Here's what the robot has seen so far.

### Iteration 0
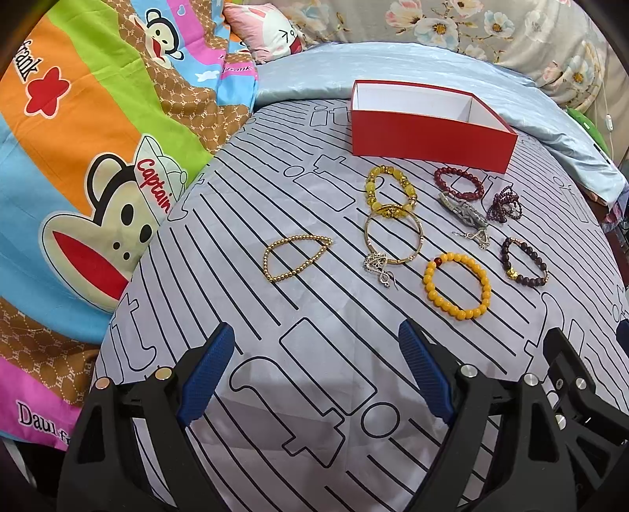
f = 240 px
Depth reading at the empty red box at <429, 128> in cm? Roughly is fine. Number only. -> 23
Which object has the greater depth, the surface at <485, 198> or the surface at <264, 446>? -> surface at <485, 198>
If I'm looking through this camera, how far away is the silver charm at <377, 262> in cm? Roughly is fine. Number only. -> 20

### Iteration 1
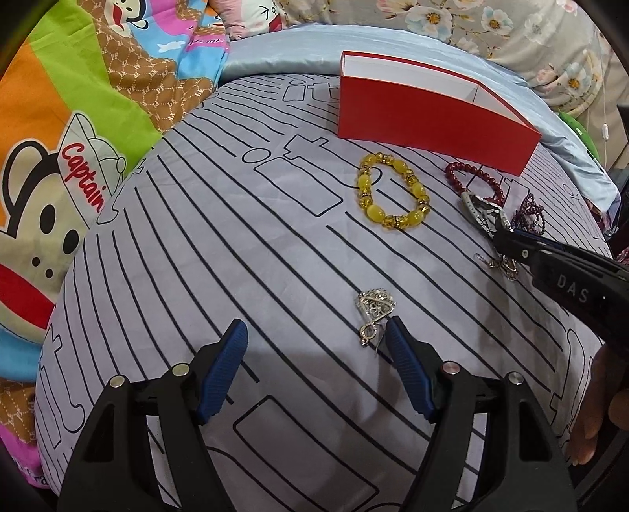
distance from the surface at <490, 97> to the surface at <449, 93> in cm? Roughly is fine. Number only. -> 7
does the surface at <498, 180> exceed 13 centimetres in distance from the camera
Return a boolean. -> True
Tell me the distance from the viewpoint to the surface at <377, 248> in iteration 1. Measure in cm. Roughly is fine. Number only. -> 15
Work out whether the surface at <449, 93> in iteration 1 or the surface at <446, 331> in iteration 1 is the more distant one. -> surface at <449, 93> in iteration 1
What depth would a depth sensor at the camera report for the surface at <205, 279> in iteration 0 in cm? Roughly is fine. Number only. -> 21
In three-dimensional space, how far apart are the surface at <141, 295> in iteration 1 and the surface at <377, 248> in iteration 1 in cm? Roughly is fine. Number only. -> 16
